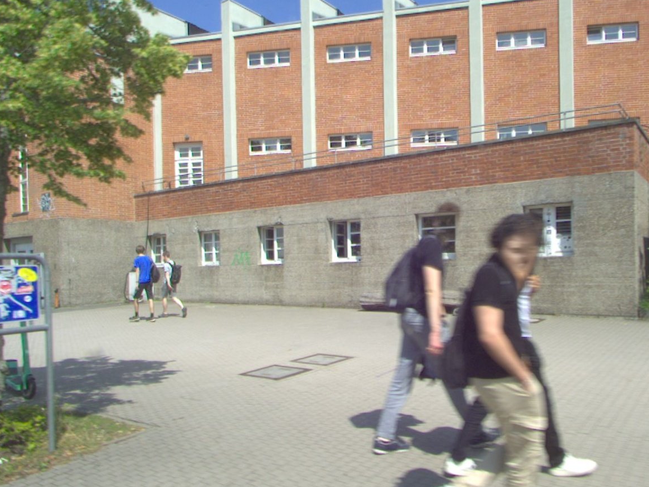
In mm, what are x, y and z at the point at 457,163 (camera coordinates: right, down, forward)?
(3427, -1959, 13988)

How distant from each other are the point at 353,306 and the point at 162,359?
311 inches

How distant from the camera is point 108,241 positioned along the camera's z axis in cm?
2159

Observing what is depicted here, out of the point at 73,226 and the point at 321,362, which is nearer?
the point at 321,362

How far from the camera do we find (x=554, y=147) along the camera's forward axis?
493 inches

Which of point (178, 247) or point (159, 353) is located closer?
point (159, 353)

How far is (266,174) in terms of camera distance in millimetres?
22509

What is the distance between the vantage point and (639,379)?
626cm

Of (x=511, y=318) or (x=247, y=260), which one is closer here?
(x=511, y=318)

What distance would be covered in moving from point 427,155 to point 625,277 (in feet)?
18.8

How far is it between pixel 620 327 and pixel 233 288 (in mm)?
12446

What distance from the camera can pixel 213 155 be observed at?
907 inches

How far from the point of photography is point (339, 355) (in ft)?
27.9

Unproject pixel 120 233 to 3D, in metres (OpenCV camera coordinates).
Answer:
(-7.80, -0.32, 22.00)

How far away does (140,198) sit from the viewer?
884 inches

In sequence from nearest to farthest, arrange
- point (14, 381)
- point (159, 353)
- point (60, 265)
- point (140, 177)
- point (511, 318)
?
point (511, 318) → point (14, 381) → point (159, 353) → point (60, 265) → point (140, 177)

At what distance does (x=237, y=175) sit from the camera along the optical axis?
22.7 metres

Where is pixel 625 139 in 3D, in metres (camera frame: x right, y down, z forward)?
(6.51, -2.17, 11.55)

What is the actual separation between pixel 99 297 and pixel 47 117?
18244mm

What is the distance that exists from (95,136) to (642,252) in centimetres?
1131

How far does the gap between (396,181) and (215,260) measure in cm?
791

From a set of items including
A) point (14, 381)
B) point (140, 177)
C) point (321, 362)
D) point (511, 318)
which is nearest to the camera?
point (511, 318)

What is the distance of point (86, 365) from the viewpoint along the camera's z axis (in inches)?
331
